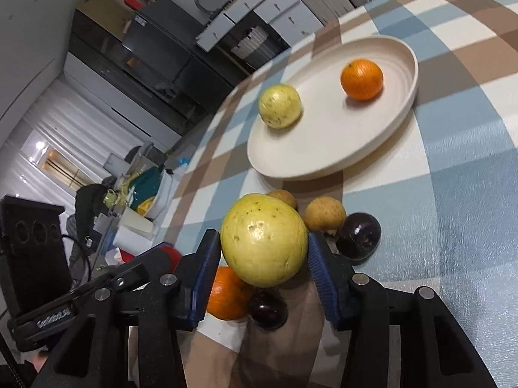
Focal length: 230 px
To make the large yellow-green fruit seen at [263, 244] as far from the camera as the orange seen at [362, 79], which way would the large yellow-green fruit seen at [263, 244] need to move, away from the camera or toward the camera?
away from the camera
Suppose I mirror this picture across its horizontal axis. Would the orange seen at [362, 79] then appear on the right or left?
right
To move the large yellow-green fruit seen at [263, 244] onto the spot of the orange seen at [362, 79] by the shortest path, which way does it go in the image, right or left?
right
